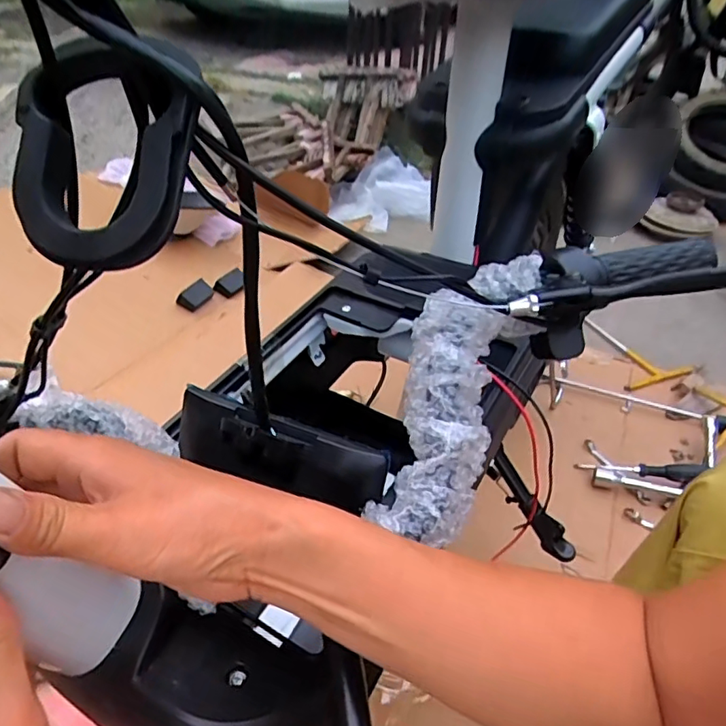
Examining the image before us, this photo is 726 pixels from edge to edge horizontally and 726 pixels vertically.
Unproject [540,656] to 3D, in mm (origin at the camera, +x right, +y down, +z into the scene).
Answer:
(86, 142, 263)

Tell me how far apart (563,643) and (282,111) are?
208.8cm

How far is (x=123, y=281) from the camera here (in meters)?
1.15

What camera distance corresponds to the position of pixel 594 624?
275 mm

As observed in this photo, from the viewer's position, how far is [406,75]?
187.9cm

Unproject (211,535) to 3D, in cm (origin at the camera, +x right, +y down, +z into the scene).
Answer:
(-6.4, 7.2, 22.9)

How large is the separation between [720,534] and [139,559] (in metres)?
0.31

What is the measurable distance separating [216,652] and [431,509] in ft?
0.48

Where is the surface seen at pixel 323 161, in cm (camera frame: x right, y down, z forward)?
(-11.7, -60.4, 163.4)

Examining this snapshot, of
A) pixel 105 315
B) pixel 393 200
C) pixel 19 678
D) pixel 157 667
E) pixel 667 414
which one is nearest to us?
pixel 19 678

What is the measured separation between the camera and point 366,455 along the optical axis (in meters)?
0.35

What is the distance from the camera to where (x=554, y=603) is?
11.00 inches

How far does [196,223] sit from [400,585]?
136.2 centimetres

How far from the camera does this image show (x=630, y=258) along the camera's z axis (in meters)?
0.39

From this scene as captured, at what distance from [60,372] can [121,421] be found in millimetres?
800

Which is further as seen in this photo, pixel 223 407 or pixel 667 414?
pixel 667 414

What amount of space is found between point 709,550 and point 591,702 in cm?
11.5

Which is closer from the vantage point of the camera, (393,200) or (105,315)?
(105,315)

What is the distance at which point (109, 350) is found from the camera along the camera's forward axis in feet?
3.65

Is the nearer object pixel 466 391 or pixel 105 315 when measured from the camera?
pixel 466 391

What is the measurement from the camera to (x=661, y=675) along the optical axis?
0.870ft

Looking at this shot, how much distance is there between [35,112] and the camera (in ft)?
0.71

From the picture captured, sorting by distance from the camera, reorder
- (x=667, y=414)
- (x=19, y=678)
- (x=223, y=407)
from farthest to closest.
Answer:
(x=667, y=414)
(x=223, y=407)
(x=19, y=678)
